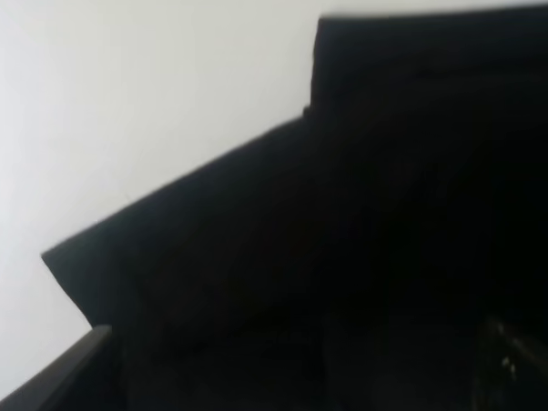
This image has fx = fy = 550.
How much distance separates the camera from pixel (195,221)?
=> About 6.8 inches.
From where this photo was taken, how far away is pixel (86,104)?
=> Pixel (86,104) sits about 6.3 inches away.
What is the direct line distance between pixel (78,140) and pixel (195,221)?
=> About 1.6 inches.
